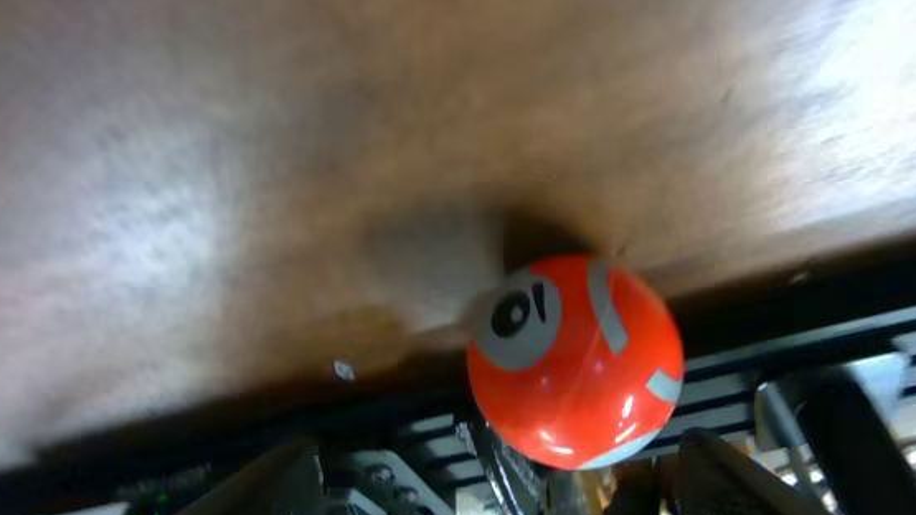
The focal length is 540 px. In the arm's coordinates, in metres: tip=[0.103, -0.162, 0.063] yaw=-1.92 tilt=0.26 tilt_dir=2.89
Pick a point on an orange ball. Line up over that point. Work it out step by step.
Orange ball: pixel (575, 350)
Where the gripper would land: (498, 212)
Gap right in the image ≈ 0.017 m
Gap up in the image ≈ -0.006 m
Image right, in the arm's axes = (cos(yaw), sin(yaw)) = (cos(-1.92), sin(-1.92)) = (-0.342, -0.940)
Image up, in the arm's axes = (-sin(yaw), cos(yaw)) = (0.940, -0.342)
Move = gap right × image right + gap up × image up = 0.017 × (-0.342, -0.940) + (-0.006) × (0.940, -0.342) = (-0.011, -0.014) m
New position = tip + move = (0.103, -0.162) + (-0.011, -0.014) = (0.092, -0.176) m
Distance to move = √((-0.011)² + (-0.014)²) = 0.018 m
Lined up before moving (within 0.02 m)? 0.018 < 0.02, so yes
